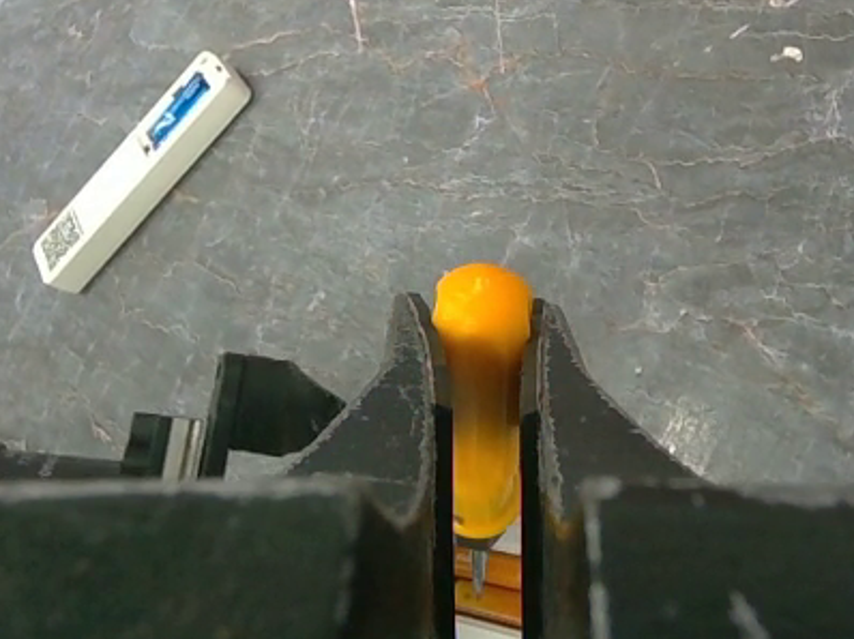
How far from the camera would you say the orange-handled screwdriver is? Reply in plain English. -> About 12.2 centimetres from the camera.
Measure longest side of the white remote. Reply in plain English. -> 15.1 centimetres, roughly.
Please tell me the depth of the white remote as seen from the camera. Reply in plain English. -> Looks like 43.1 centimetres.
